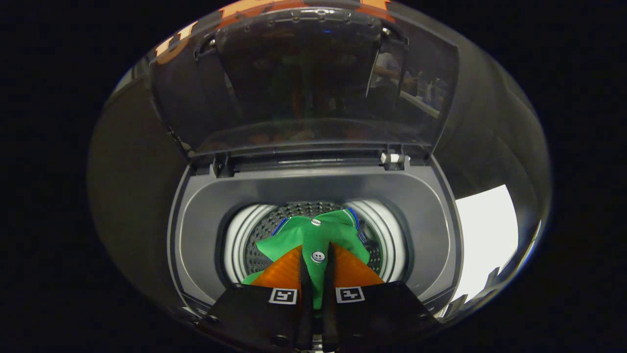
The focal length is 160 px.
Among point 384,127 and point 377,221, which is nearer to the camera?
point 384,127

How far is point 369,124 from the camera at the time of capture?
0.167 meters

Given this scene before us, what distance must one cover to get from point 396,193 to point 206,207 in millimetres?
279

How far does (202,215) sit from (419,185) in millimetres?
307

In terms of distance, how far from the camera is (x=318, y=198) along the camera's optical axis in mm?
233

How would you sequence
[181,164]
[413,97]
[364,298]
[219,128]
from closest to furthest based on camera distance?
[364,298] → [413,97] → [219,128] → [181,164]

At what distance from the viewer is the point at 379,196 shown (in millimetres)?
235

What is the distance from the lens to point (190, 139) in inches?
6.46

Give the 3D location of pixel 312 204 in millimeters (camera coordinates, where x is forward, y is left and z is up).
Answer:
(246, 8, -37)

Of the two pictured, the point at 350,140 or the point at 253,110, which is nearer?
the point at 253,110

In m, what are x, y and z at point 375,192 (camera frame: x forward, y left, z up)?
(0.225, -0.086, -0.016)

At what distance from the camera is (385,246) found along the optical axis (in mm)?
221

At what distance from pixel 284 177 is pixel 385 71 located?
17.9 cm

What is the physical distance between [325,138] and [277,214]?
0.490 ft

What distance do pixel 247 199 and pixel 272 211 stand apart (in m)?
0.046

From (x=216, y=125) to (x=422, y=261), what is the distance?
1.143ft

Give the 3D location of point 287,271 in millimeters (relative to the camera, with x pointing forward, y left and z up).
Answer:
(94, 21, -70)

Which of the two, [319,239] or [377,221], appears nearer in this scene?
[319,239]

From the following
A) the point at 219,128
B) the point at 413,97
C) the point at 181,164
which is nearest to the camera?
the point at 413,97

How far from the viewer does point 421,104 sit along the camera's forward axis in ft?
0.449

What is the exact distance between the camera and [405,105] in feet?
0.466

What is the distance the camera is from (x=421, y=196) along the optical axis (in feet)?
0.612

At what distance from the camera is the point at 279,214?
24.1cm
